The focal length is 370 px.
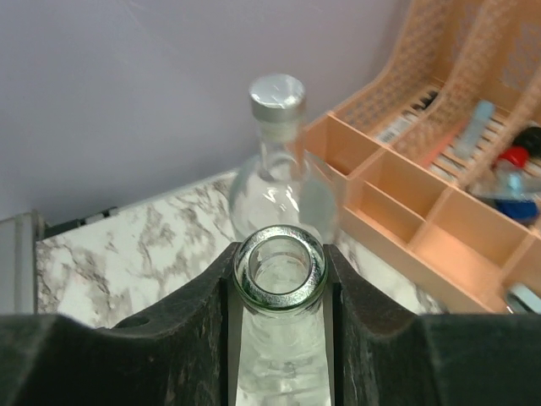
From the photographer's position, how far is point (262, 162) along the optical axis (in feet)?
0.83

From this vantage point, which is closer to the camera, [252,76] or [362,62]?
[252,76]

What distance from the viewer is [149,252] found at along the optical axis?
430 millimetres

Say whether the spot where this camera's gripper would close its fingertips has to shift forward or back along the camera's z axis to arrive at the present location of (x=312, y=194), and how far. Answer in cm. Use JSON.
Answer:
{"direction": "forward", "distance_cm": 13.3}

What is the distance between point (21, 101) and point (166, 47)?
14.9 cm

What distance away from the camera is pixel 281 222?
0.899 ft

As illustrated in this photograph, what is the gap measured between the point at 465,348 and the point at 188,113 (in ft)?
1.49

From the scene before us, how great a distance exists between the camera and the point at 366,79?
1.727 feet

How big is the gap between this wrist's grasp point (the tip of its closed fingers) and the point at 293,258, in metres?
0.02

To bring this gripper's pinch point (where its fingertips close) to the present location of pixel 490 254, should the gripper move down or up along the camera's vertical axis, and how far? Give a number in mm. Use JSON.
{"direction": "down", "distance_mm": 31}

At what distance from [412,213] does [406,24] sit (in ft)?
0.78

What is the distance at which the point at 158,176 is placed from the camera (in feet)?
1.65

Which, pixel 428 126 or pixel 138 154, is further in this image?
pixel 138 154

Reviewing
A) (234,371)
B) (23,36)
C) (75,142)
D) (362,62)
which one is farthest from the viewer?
(362,62)

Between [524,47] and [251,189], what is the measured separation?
423mm

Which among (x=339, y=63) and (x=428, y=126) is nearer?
(x=428, y=126)

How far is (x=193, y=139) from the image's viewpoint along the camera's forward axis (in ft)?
1.59

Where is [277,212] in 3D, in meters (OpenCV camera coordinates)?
(0.006, 0.007, 0.272)

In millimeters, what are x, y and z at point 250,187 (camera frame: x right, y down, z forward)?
(-14, -11, 272)

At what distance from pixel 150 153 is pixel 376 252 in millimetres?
302

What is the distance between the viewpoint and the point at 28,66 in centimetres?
35.7

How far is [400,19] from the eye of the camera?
0.47 meters

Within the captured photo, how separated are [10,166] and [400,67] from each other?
480 mm

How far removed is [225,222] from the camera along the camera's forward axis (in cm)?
44.7

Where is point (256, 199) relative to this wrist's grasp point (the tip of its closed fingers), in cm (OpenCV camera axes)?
(-1.6, -2.3, 12.2)

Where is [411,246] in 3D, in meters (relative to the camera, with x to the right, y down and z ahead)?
(0.142, 0.044, 0.359)

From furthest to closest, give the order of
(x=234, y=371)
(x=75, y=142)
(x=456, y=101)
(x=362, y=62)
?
(x=362, y=62)
(x=456, y=101)
(x=75, y=142)
(x=234, y=371)
